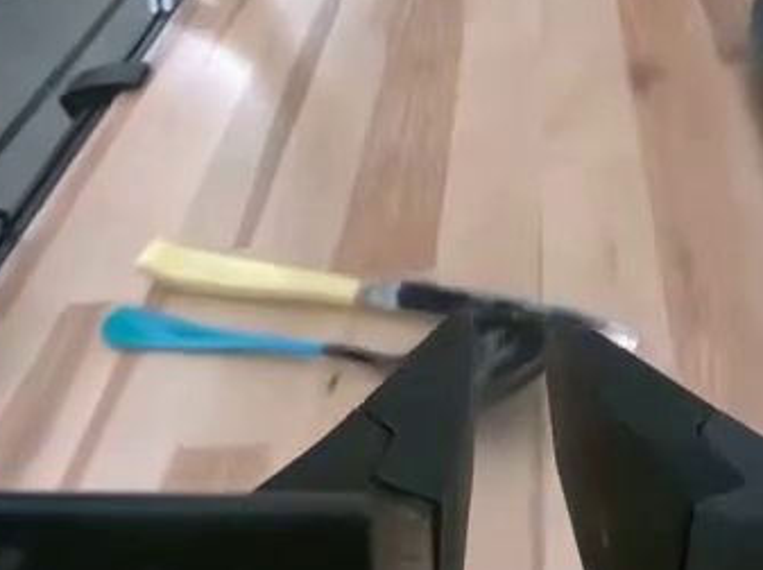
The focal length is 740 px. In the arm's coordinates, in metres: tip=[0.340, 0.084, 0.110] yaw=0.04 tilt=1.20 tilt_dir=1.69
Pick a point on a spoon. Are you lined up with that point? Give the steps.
Spoon: pixel (494, 331)
Spot straight below the gripper: below the picture
Error right in the picture ≈ -0.015 m
Error up in the picture ≈ 0.086 m
Picture right, in the arm's axes = (cos(yaw), sin(yaw)) = (cos(0.04), sin(0.04)) = (0.999, 0.040)
Picture up, in the arm's axes = (-sin(yaw), cos(yaw)) = (-0.040, 0.999)
Move = error right · picture right + error up · picture up = -0.015 · (0.999, 0.040) + 0.086 · (-0.040, 0.999) = (-0.018, 0.085) m
Goal = tip + move = (0.340, 0.084) + (-0.018, 0.085) = (0.322, 0.169) m
Length of the move = √((-0.018)² + 0.085²) = 0.087 m
Lined up (within 0.02 m)? 0.087 ≥ 0.02, so no
